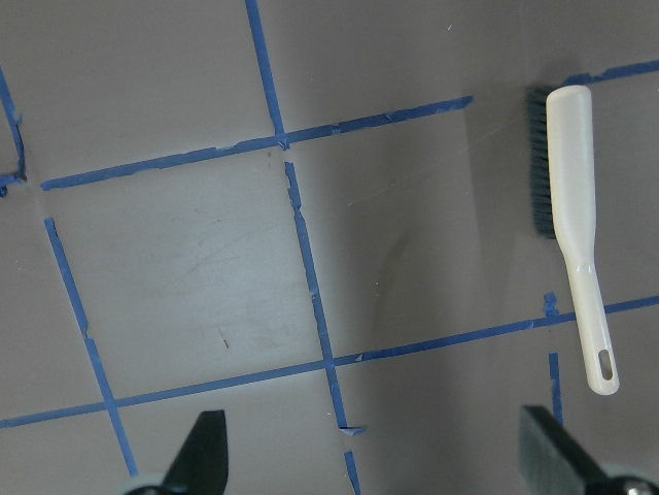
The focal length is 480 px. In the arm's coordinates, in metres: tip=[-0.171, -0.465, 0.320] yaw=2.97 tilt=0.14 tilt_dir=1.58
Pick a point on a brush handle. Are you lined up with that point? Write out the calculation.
Brush handle: pixel (568, 103)
Going straight down, the gripper lands at: (336, 228)
Gap right in the image: about 0.200 m
Gap up in the image: about 0.116 m
Image right, in the arm's axes = (cos(yaw), sin(yaw)) = (cos(2.97), sin(2.97)) = (-0.985, 0.171)
Image up, in the arm's axes = (-sin(yaw), cos(yaw)) = (-0.171, -0.985)
Move = gap right * image right + gap up * image up = 0.200 * (-0.985, 0.171) + 0.116 * (-0.171, -0.985) = (-0.217, -0.080) m
Target = tip + move = (-0.171, -0.465) + (-0.217, -0.080) = (-0.388, -0.545) m
Distance to move = sqrt((-0.217)^2 + (-0.080)^2) = 0.231 m
Lined up (within 0.02 m)? 0.231 >= 0.02, so no
